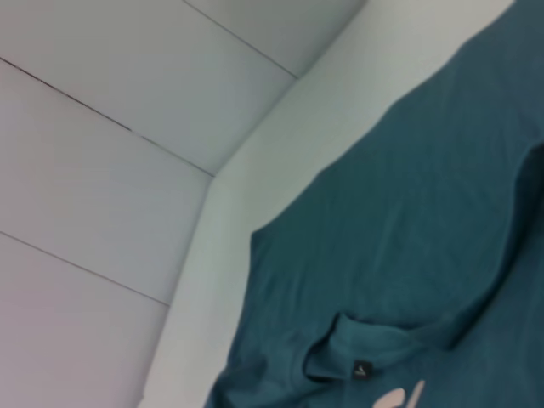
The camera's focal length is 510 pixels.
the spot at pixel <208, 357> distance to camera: 75.5 cm
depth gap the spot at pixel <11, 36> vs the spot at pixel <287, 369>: 53.1 cm
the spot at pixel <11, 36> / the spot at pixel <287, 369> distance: 92.9 cm
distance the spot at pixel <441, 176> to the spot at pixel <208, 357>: 45.3 cm
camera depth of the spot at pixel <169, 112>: 118.1 cm
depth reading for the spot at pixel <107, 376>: 97.3 cm
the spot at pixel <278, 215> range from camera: 78.8 cm
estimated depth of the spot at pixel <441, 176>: 46.9 cm
